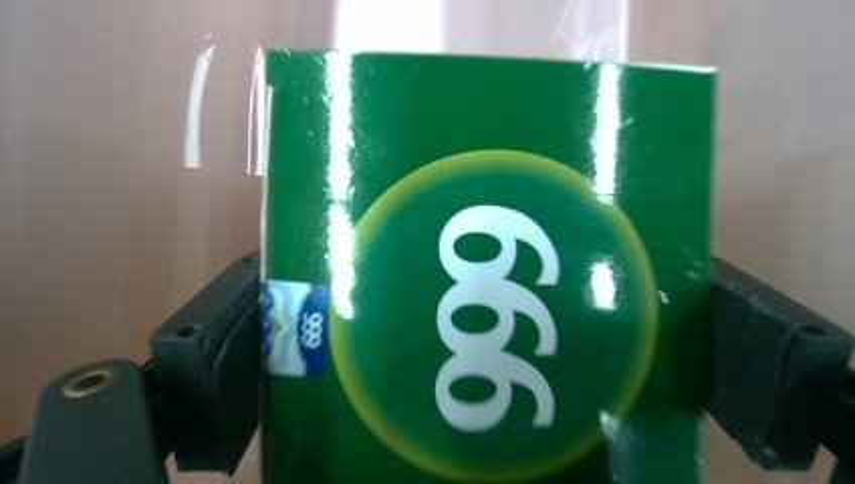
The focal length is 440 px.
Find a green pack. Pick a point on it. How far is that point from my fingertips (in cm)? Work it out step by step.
Where the fingertips would meet: pixel (465, 271), depth ≈ 11.4 cm
Green pack: pixel (484, 245), depth ≈ 7.2 cm
Forward = object depth - fingertip depth = 7.2 - 11.4 = -4.2 cm
Right of the fingertips ≈ 0.0 cm
Down from the fingertips ≈ -0.7 cm
Distance = √(forward² + right² + down²) = √((-4.2)² + 0.0² + (-0.7)²) = 4.3 cm
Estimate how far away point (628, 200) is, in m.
0.07
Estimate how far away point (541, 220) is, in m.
0.07
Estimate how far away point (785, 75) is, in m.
0.18
